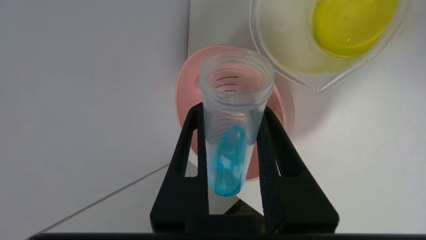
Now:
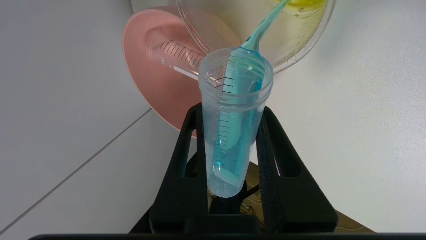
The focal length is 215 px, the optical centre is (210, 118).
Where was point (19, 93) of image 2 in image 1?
[77, 109]
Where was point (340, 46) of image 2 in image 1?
[389, 94]
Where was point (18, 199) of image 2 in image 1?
[28, 221]
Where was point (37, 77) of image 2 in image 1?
[96, 98]
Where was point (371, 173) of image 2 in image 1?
out of view
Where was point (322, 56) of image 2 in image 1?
[370, 104]
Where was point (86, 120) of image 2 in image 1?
[120, 152]
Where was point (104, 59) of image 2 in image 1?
[153, 98]
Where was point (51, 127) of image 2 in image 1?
[89, 149]
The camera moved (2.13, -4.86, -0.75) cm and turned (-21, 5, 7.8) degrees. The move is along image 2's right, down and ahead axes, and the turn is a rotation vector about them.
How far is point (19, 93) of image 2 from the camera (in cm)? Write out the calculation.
In image 1: (77, 109)
Lens distortion: small
Without the rotation = (77, 109) rotated by (21, -5, -7.8) degrees = (32, 45)
Shift in y = 45 - 93 = -48 px
Pixels from centre = 45 - 118 = -73 px
Depth = (focal length * move down - pixels from centre * move ahead) / shift = (215 * (-4.86) - (-73) * (-0.75)) / (-48) = (-1044.9 - 54.75) / (-48) = -1099.65 / (-48) = 22.9 cm
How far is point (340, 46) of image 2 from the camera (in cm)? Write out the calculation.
In image 1: (389, 94)
Lens distortion: small
Without the rotation = (389, 94) rotated by (21, -5, -7.8) degrees = (370, -14)
Shift in y = -14 - 46 = -60 px
Pixels from centre = -14 - 118 = -132 px
Depth = (focal length * move down - pixels from centre * move ahead) / shift = (215 * (-4.86) - (-132) * (-0.75)) / (-60) = (-1044.9 - 99) / (-60) = -1143.9 / (-60) = 19.1 cm
